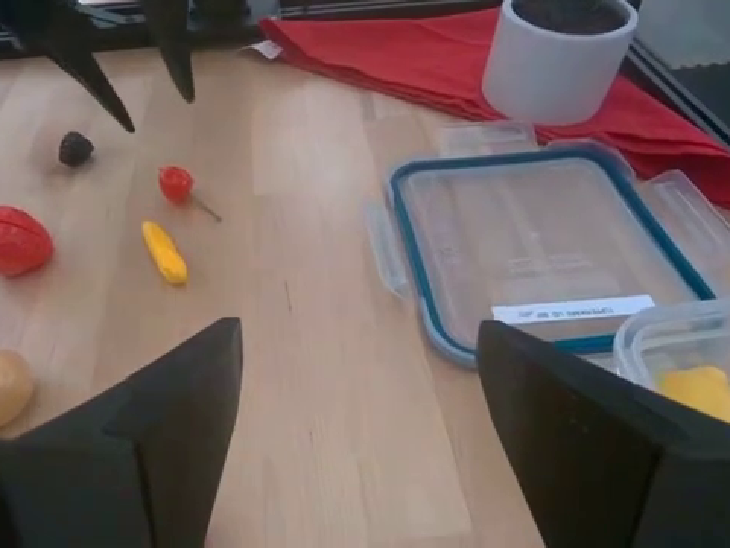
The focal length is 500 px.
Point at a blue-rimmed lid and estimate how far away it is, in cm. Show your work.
Location: (543, 251)
Edges: (411, 267), (671, 239)
Apparent size = √((671 − 411)² + (267 − 239)²) = 262 px
Real size ≈ 16.9 cm
Depth = focal length × real size ÷ apparent size = 500 × 16.9 ÷ 262 = 32.3 cm
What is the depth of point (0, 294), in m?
0.320
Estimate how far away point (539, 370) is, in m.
0.082
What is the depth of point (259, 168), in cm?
39.0
